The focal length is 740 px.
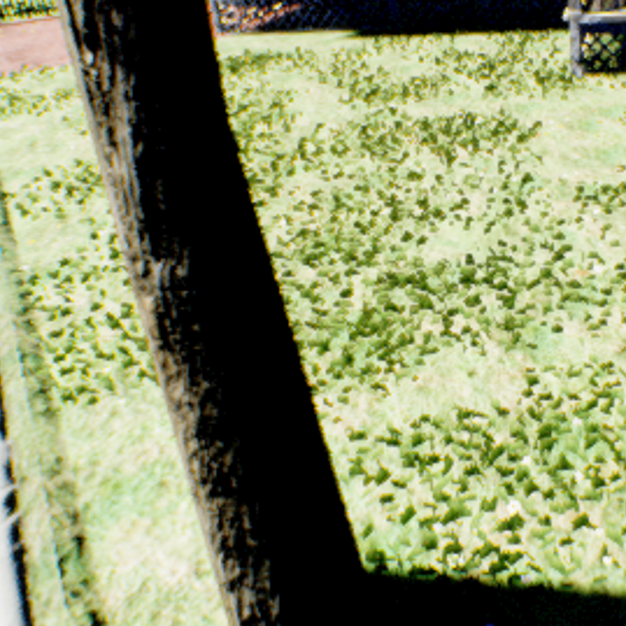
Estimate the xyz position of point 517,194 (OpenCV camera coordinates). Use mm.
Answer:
(2433, -1413, 8456)

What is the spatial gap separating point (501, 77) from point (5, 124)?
9139 millimetres

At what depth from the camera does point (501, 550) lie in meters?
4.33

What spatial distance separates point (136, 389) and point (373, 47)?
12.7 meters

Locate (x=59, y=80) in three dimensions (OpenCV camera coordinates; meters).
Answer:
(-5.44, -5.28, 17.98)

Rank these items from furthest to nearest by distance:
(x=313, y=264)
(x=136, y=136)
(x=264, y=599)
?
(x=313, y=264) > (x=264, y=599) > (x=136, y=136)

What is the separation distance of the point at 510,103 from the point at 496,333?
6930mm

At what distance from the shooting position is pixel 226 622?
441cm

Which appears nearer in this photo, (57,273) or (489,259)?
(489,259)

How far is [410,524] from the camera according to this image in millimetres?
4664

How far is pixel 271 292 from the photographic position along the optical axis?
3085 mm

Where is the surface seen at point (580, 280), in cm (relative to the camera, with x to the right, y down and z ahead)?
(253, -31, 667)

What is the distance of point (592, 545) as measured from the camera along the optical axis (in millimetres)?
4193

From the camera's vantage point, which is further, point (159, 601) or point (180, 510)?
point (180, 510)

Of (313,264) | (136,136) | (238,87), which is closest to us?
(136,136)

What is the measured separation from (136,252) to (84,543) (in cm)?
290

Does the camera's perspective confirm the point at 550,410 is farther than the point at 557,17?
No

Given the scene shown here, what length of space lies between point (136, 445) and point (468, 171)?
559 cm

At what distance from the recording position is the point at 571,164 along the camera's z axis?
30.0ft

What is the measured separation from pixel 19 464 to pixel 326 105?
9.04m

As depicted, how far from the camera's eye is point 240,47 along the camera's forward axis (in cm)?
1893

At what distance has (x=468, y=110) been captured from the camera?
11.8 m

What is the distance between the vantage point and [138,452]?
19.2 feet
